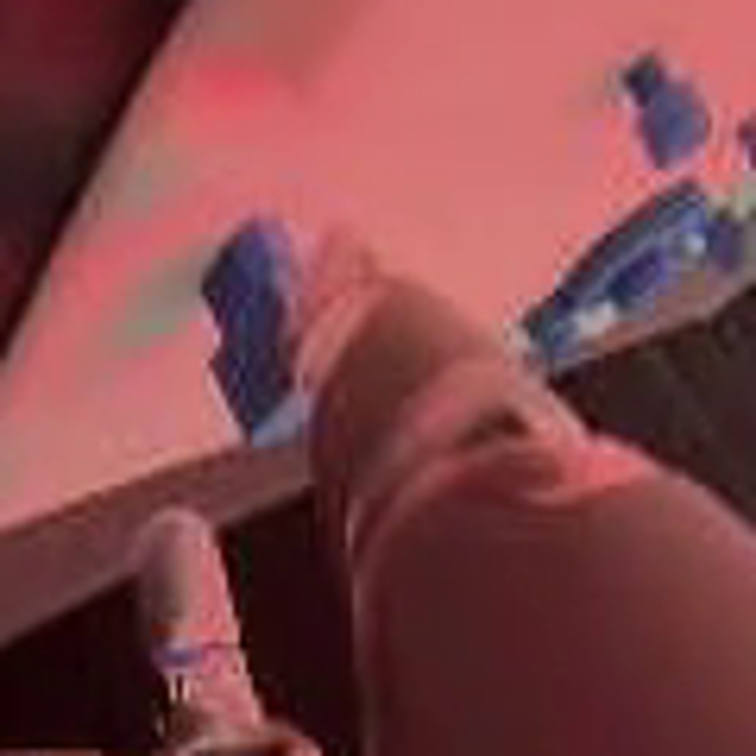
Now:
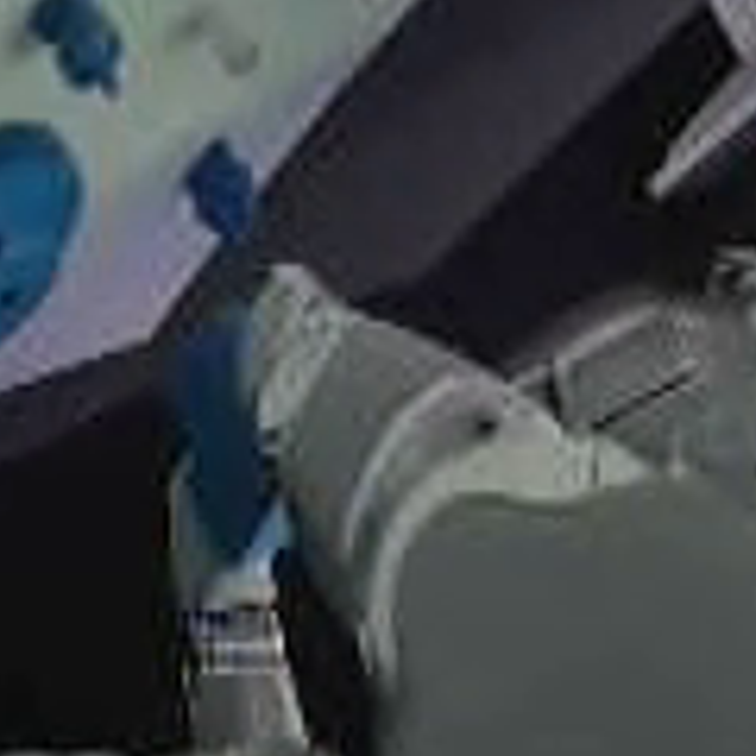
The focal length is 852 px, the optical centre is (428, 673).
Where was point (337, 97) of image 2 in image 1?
out of view
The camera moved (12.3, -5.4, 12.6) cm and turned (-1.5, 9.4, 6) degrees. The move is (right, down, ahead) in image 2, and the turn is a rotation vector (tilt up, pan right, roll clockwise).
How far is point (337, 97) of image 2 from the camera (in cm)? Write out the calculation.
In image 1: out of view, so can't triangulate
Estimated depth ≈ 28.9 cm
